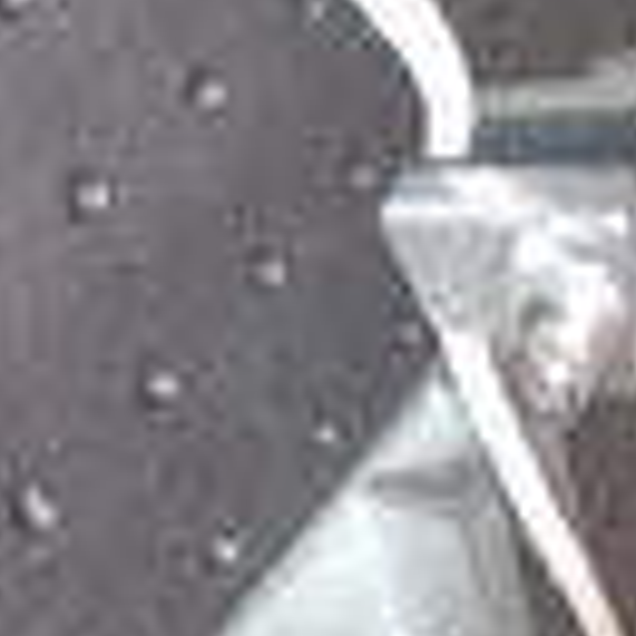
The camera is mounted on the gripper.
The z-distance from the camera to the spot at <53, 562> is 0.14 m.
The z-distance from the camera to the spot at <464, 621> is 0.18 m.
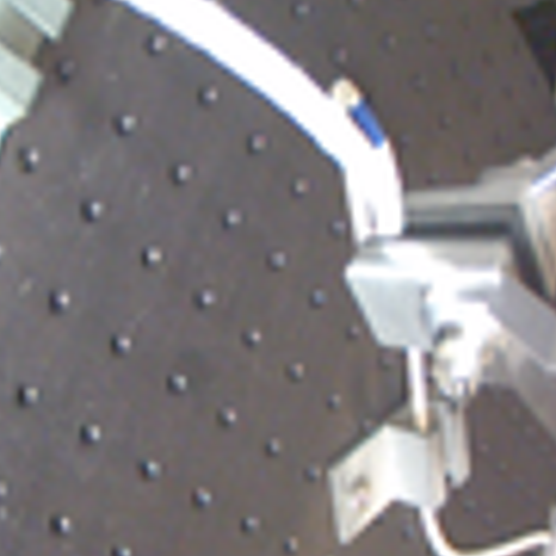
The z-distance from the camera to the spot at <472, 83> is 0.34 m.
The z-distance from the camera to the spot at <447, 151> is 0.33 m.
